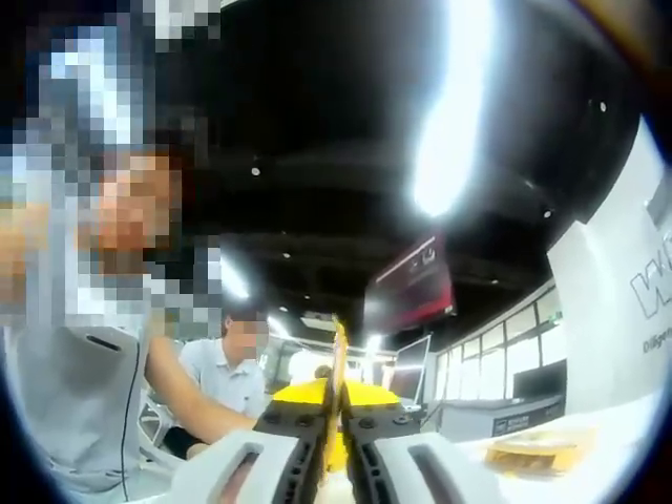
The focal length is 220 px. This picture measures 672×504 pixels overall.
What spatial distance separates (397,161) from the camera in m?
1.912

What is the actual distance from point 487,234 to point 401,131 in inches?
71.71

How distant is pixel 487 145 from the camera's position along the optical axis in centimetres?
152.4

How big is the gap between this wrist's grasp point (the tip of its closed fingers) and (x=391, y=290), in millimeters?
1017

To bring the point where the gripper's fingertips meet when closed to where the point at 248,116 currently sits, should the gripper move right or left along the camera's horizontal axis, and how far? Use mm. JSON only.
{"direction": "left", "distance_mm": 889}

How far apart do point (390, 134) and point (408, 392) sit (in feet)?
6.487

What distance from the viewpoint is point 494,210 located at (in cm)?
213.1

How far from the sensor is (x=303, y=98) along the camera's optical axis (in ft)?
4.795

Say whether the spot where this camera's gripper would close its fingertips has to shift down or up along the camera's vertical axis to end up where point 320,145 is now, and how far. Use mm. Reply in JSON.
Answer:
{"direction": "up", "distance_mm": 1294}

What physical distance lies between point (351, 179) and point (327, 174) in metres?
0.256

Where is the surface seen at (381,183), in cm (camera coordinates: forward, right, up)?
(214.9, 43.0, 93.9)

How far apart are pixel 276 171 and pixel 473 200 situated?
7.283 ft

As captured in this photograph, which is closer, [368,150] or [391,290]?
[391,290]

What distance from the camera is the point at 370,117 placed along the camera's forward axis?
1.580 m

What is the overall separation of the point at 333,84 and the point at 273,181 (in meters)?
1.288

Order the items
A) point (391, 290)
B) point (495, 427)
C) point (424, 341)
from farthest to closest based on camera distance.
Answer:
point (495, 427), point (391, 290), point (424, 341)

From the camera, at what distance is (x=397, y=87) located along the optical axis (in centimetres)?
127.7

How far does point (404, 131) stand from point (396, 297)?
1.552m

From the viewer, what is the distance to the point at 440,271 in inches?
30.47

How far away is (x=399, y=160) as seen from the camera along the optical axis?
6.225ft

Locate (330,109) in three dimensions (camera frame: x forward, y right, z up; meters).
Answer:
(1.557, -0.087, 1.436)

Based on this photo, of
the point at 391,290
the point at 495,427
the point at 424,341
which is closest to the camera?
the point at 424,341

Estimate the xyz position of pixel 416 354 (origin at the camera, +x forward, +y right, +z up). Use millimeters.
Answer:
(835, 313, -332)

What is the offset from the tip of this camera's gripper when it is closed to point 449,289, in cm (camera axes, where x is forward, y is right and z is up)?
(57.1, 36.5, 0.2)

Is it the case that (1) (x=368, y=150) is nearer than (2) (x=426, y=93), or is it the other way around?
(2) (x=426, y=93)

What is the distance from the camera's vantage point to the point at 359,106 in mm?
1502

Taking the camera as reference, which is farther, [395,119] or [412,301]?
[395,119]
